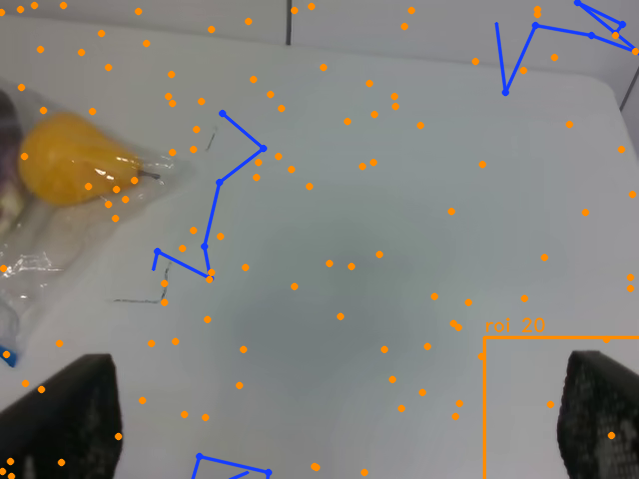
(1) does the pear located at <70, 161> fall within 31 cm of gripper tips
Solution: No.
